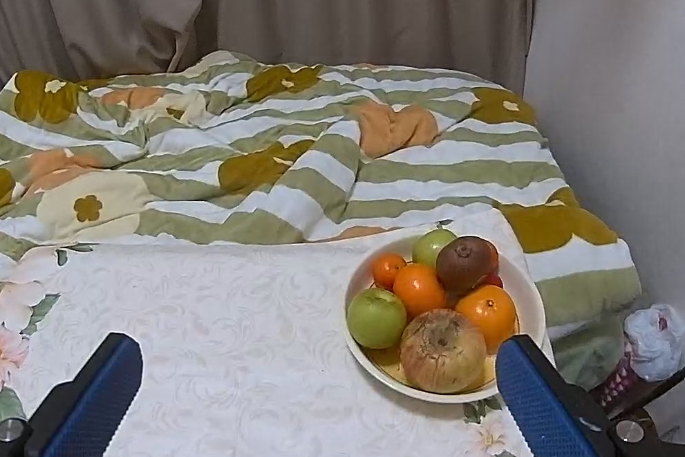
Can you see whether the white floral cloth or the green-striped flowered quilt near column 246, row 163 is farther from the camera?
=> the green-striped flowered quilt
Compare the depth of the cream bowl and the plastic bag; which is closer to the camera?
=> the cream bowl
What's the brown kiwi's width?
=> approximately 55 millimeters
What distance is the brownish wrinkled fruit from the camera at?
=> approximately 311 millimeters
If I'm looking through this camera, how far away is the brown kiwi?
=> approximately 355 millimeters
